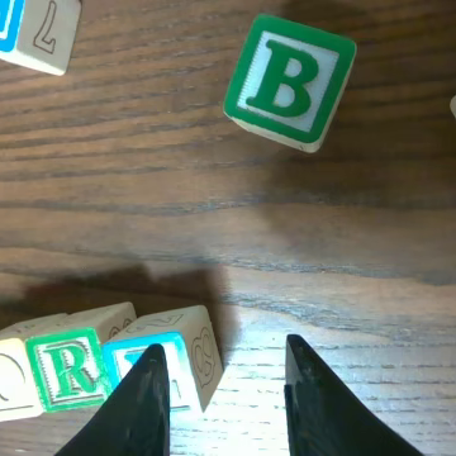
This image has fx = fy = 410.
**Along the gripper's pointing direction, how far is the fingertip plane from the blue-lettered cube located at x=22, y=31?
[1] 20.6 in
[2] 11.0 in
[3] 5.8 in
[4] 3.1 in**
[4]

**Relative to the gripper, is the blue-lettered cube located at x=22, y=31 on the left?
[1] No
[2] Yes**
[2]

